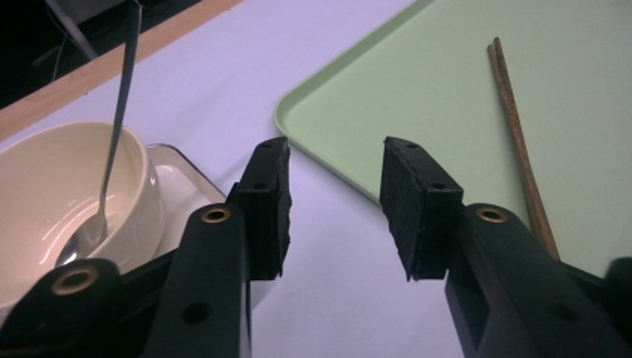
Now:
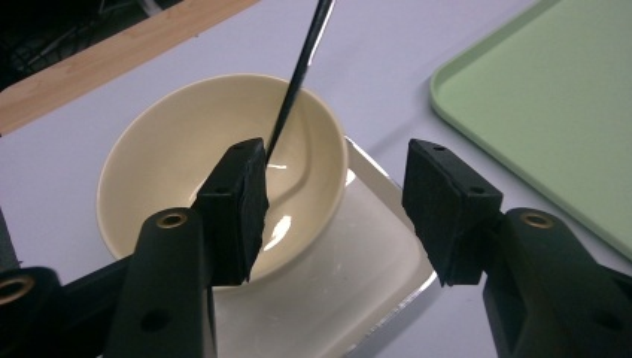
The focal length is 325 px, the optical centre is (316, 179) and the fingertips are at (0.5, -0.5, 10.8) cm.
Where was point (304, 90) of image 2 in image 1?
[125, 129]
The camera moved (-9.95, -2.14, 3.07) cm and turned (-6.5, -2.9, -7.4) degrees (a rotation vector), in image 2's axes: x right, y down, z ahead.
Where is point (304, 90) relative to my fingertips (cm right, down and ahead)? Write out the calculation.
Match in image 1: (125, 129)
Lens distortion: small
With the camera's turn undone = (125, 129) rotated by (6.5, 2.9, 7.4) degrees = (152, 69)
Shift in x = 152 - 304 = -152 px
Pixels from centre = 152 - 316 = -164 px
Depth = (focal length · move right - pixels from centre · move ahead) / shift = (325 · (-9.95) - (-164) · 3.07) / (-152) = (-3233.75 - (-503.48)) / (-152) = -2730.27 / (-152) = 18.0 cm
Right of the camera = (x - centre x) · depth / focal length = (304 - 316) · 18.0 / 325 = -0.7 cm
Down from the camera = (y - centre y) · depth / focal length = (90 - 179) · 18.0 / 325 = -4.9 cm
From the fingertips = (right, down, depth) - fingertips = (-0.7, -4.9, 18.0) - (0.5, -0.5, 10.8) = (-1.2, -4.4, 7.2) cm
Between the fingers? no
